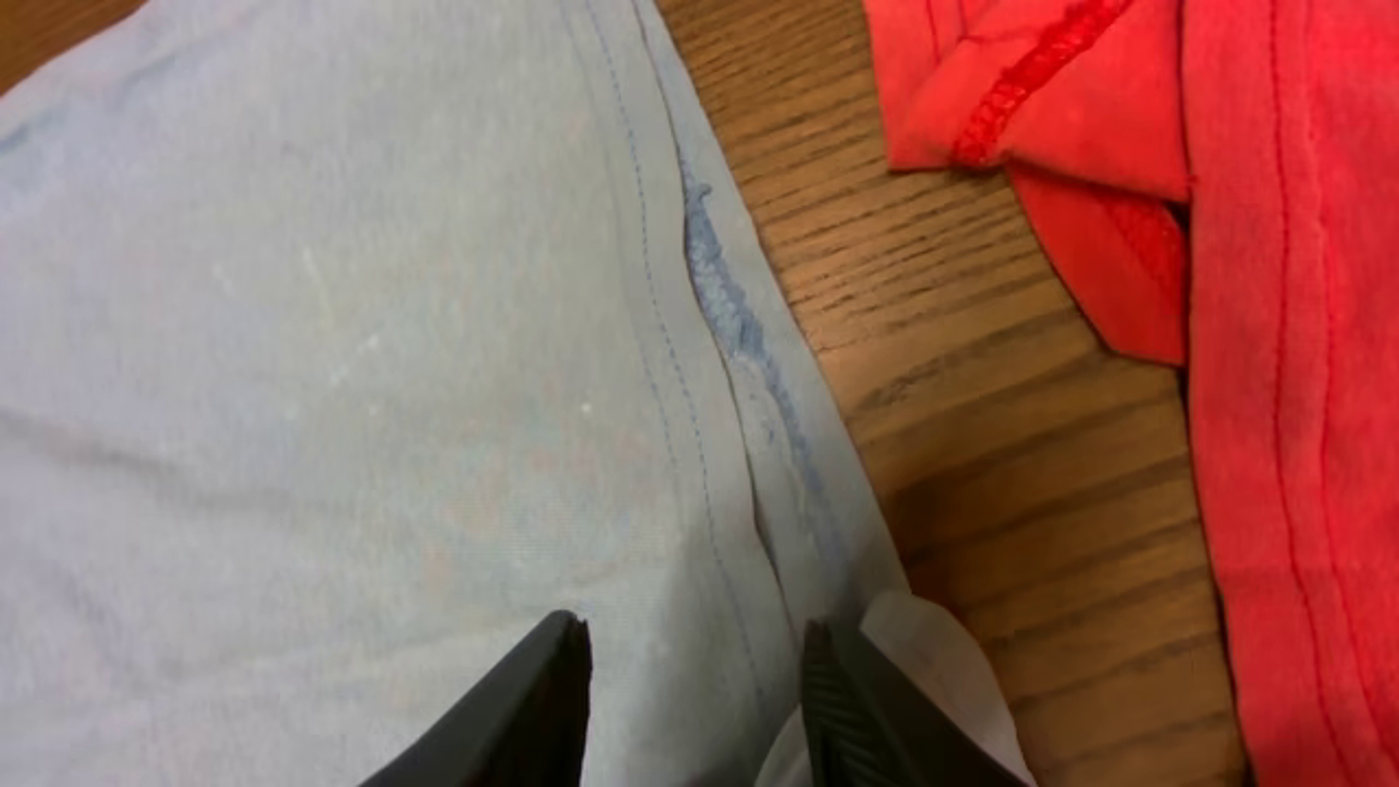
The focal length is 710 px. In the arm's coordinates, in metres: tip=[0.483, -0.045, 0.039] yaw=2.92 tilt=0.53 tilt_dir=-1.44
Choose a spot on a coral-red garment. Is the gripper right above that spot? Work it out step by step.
Coral-red garment: pixel (1002, 84)
Spot straight below the gripper: (738, 584)
Error right in the image ≈ 0.047 m
Error up in the image ≈ 0.091 m
Image right, in the arm's axes = (cos(yaw), sin(yaw)) = (cos(2.92), sin(2.92)) = (-0.976, 0.220)
Image up, in the arm's axes = (-sin(yaw), cos(yaw)) = (-0.220, -0.976)
Move = error right · image right + error up · image up = 0.047 · (-0.976, 0.220) + 0.091 · (-0.220, -0.976) = (-0.066, -0.078) m
Target = tip + move = (0.483, -0.045) + (-0.066, -0.078) = (0.417, -0.123) m
Length of the move = √((-0.066)² + (-0.078)²) = 0.102 m
Lined up (within 0.02 m)? 0.102 ≥ 0.02, so no
